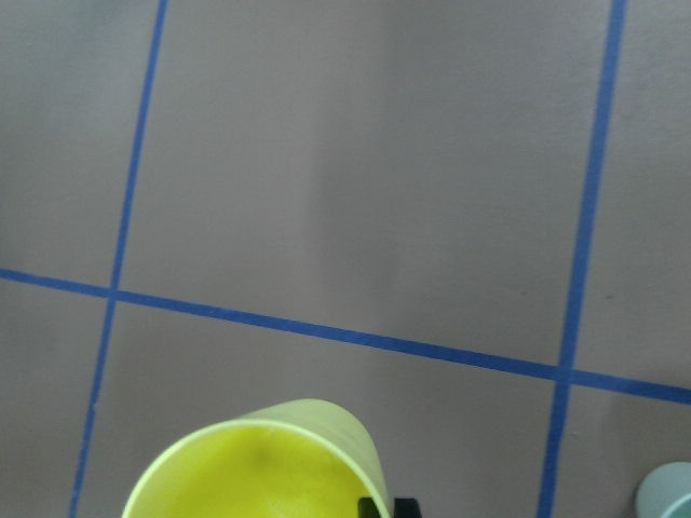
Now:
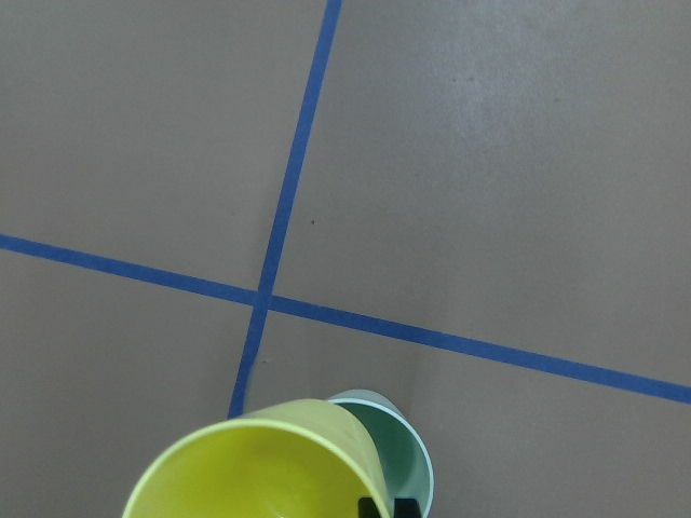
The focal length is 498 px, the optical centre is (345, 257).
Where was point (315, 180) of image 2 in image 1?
[606, 256]
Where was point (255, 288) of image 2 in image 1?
[555, 364]
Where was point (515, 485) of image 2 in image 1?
out of view
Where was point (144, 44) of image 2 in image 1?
[419, 144]
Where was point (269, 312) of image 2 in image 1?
[572, 386]
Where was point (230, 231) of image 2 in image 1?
[523, 309]
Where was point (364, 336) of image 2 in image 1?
[679, 408]
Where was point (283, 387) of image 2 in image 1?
[595, 460]
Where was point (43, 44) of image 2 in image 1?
[328, 154]
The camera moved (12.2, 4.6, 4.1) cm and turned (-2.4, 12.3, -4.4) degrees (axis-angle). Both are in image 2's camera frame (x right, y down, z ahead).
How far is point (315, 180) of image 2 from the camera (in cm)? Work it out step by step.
Same point in image 1: (606, 256)
Lens distortion: small
With the camera's turn undone = (606, 256) rotated by (2.4, -12.3, 4.4) degrees = (482, 251)
Shift in x = 482 - 315 = 167 px
Pixels from centre = 482 - 345 = 137 px
Depth = (focal length · move right - pixels from centre · move ahead) / shift = (498 · 12.2 - 137 · 4.1) / 167 = (6075.6 - 561.7) / 167 = 5513.9 / 167 = 33.0 cm
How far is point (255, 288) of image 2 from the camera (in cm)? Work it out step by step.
Same point in image 1: (555, 364)
Lens distortion: small
With the camera's turn undone = (555, 364) rotated by (2.4, -12.3, 4.4) degrees = (430, 347)
Shift in x = 430 - 255 = 175 px
Pixels from centre = 430 - 345 = 85 px
Depth = (focal length · move right - pixels from centre · move ahead) / shift = (498 · 12.2 - 85 · 4.1) / 175 = (6075.6 - 348.5) / 175 = 5727.1 / 175 = 32.7 cm
